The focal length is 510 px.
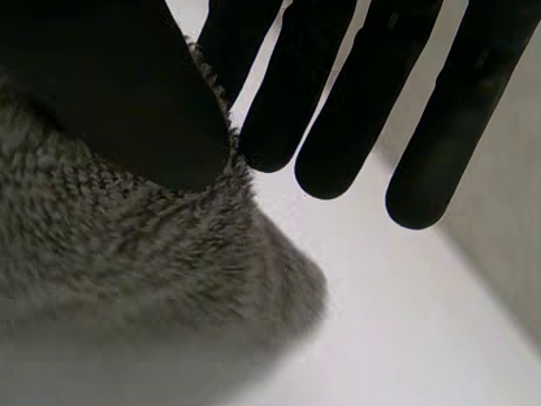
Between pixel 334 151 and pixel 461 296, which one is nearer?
pixel 334 151

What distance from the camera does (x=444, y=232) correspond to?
62.2 centimetres

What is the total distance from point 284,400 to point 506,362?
0.342 m

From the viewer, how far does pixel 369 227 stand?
48.4 centimetres

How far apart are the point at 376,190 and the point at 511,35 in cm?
45.3

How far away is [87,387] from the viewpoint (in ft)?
0.621

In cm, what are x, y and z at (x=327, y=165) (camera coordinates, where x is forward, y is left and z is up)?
(14.3, -1.6, 1.0)

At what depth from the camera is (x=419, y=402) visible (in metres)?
0.338

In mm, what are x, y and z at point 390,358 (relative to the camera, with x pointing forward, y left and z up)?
(350, -82, -106)

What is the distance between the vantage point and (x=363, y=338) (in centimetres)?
34.2

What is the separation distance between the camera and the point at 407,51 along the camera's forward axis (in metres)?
0.137

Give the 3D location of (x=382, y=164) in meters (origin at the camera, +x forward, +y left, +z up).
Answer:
(0.650, -0.141, 0.048)

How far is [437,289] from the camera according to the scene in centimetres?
50.1

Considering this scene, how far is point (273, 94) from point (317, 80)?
0.013 m

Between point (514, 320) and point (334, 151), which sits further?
point (514, 320)

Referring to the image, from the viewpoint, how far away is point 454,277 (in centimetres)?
56.4

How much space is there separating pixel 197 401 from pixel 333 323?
0.436 feet

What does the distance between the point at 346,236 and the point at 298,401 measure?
194 millimetres

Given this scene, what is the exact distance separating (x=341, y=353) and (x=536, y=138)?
0.388 meters

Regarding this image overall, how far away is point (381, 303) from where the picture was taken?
394 millimetres
